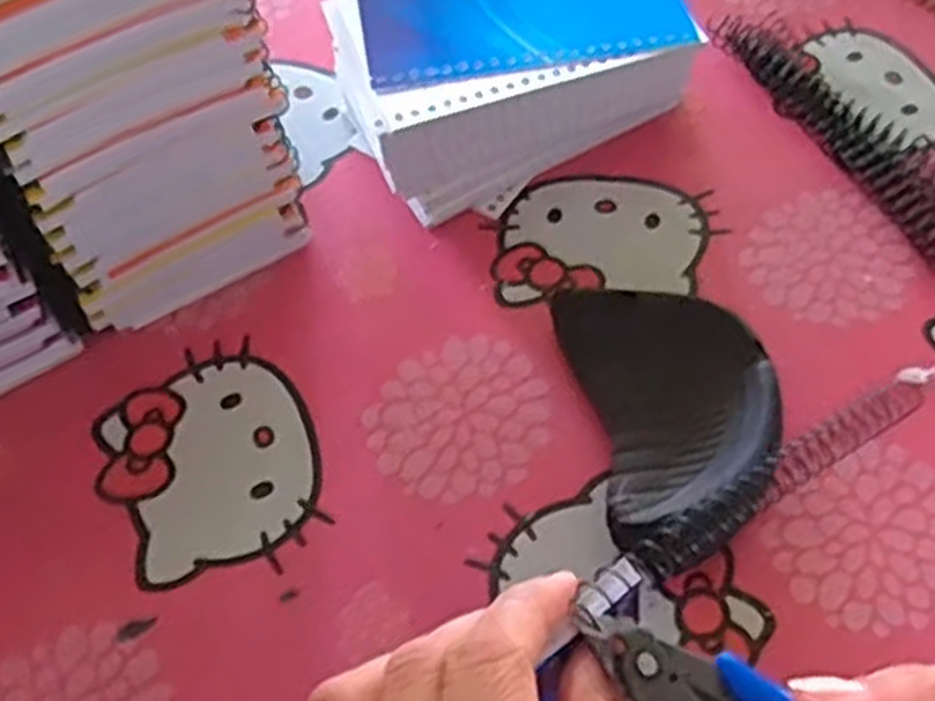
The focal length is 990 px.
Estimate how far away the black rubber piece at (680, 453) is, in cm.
34.9
